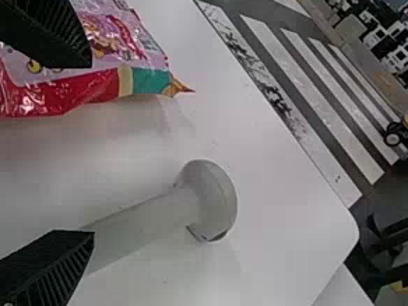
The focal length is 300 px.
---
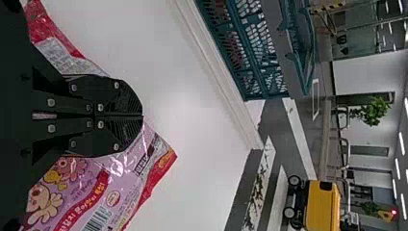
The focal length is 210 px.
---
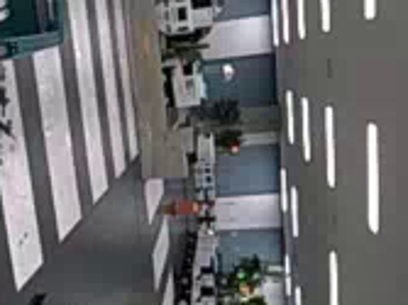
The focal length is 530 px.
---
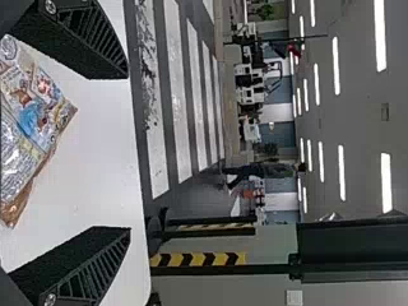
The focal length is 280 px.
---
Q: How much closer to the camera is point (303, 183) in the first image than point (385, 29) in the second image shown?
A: 7.49 m
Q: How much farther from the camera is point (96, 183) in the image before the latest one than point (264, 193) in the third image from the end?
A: 1.55 m
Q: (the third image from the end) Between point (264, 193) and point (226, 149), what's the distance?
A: approximately 2.40 m
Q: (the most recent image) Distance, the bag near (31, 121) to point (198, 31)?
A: approximately 4.77 m
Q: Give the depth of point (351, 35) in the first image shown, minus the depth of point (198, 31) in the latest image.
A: 1.23 m
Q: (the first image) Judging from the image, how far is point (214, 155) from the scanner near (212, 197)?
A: approximately 0.15 m
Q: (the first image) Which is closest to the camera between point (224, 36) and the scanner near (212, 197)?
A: the scanner near (212, 197)
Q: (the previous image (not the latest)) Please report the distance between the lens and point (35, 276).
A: approximately 2.69 m
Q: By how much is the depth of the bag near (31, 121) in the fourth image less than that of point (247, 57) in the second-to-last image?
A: 12.09 m
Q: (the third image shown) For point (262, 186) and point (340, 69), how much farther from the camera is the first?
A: approximately 4.49 m
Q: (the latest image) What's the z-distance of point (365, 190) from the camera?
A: approximately 4.53 m
